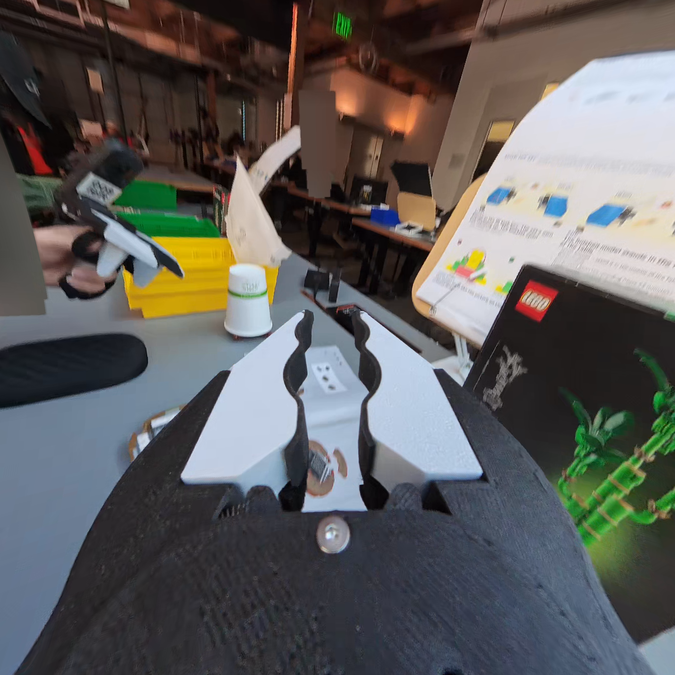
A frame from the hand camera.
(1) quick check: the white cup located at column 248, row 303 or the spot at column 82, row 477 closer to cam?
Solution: the spot at column 82, row 477
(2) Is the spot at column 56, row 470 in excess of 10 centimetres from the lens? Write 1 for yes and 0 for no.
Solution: 1
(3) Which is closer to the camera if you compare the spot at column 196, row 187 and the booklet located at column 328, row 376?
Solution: the booklet located at column 328, row 376
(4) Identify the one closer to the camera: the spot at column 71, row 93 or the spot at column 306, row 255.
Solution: the spot at column 306, row 255
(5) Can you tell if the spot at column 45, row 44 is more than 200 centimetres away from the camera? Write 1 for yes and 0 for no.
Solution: 1
